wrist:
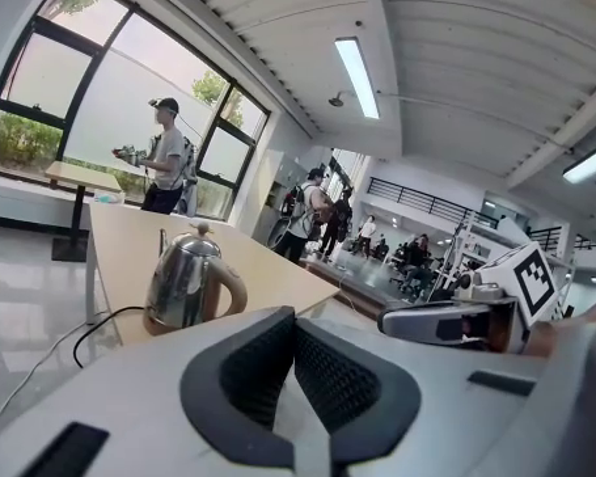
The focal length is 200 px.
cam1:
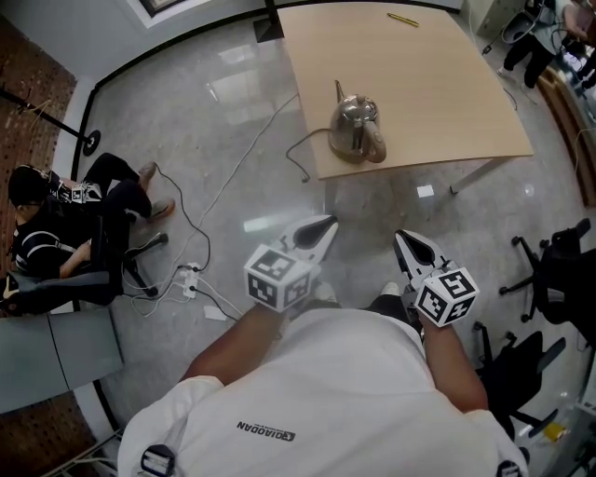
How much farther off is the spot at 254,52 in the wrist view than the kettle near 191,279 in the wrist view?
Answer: The spot at 254,52 in the wrist view is farther by 5.5 ft.
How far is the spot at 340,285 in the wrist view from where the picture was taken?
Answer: Roughly 11.1 ft.
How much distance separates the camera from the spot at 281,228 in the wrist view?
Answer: Maybe 8.2 ft.
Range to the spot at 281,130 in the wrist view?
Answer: 10.7 ft from the camera.
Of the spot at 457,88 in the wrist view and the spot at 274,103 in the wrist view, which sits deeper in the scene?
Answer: The spot at 274,103 in the wrist view is the farther one.
